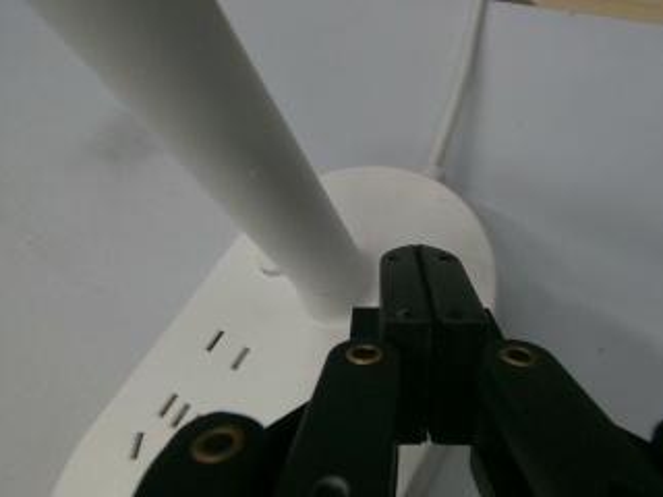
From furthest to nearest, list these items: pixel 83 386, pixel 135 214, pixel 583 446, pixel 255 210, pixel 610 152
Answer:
1. pixel 135 214
2. pixel 83 386
3. pixel 610 152
4. pixel 255 210
5. pixel 583 446

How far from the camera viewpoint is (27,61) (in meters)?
0.378

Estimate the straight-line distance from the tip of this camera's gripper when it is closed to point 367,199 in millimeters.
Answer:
55

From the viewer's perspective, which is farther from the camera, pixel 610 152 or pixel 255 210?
pixel 610 152

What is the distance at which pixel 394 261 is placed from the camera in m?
0.101

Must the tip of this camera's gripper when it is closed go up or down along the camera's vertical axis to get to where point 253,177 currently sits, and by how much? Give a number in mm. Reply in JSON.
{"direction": "up", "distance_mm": 20}

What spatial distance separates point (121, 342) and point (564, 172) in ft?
0.656

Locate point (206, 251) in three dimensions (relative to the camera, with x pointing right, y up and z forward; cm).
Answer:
(-5.7, -0.1, 21.4)

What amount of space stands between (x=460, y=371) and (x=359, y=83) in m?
0.192

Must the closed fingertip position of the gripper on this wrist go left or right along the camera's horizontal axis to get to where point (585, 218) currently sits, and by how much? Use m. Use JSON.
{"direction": "right", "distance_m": 0.075}

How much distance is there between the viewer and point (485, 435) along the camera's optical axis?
2.71 inches

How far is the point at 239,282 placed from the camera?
0.530 ft

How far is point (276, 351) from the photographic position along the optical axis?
14.3 centimetres

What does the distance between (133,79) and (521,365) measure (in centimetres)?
7.2

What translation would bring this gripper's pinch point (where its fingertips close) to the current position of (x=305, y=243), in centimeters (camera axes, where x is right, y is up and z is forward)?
(-2.5, 0.8, -0.2)

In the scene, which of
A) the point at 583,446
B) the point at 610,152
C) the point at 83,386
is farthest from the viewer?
the point at 83,386

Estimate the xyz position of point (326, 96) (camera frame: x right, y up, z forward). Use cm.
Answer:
(-0.2, 8.0, 23.7)

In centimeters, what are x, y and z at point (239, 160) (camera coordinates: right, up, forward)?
(-1.7, 1.6, 8.4)

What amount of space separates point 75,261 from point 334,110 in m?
0.154

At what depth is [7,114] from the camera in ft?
1.136

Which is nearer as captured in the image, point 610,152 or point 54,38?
point 610,152

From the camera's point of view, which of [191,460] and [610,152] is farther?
[610,152]

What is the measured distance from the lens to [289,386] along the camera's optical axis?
13.5 cm

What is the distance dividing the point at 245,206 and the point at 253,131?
18mm

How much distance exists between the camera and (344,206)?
0.161 meters

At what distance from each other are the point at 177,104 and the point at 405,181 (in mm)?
101

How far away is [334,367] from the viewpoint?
6.7 cm
